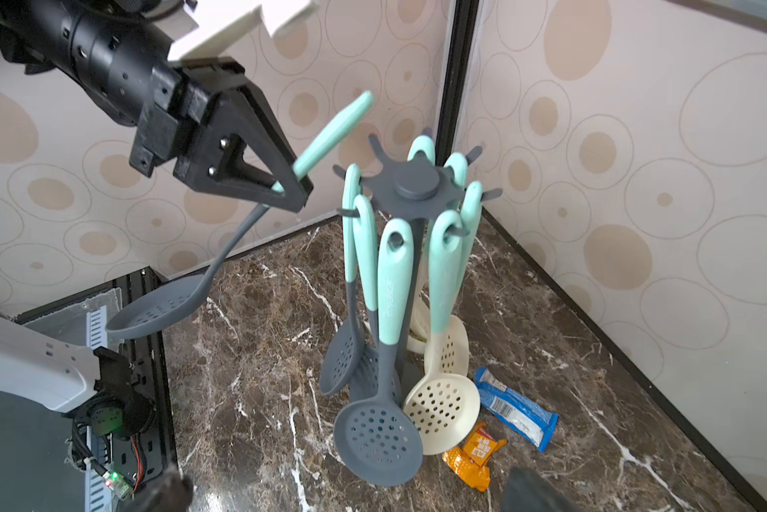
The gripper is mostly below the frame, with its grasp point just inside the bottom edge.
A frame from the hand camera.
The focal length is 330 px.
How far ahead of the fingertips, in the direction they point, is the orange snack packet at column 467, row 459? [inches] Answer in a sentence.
The approach depth from the fingertips to the orange snack packet at column 467, row 459 is about 11 in.
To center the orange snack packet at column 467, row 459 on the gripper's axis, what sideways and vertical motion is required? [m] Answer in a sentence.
The alignment correction needed for the orange snack packet at column 467, row 459 in the gripper's own frame is 0.17 m right and 0.32 m down.
